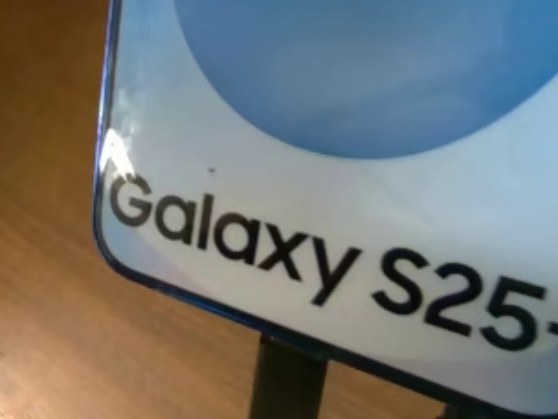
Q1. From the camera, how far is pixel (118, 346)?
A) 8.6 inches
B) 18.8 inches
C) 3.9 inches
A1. B)

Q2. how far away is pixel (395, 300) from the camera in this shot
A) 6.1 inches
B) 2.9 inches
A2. B)

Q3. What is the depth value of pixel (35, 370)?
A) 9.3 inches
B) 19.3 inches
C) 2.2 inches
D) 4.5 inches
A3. B)

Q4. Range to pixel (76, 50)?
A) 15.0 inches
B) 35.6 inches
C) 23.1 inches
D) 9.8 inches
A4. C)

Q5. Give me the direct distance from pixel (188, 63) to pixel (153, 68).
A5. 0.2 inches.

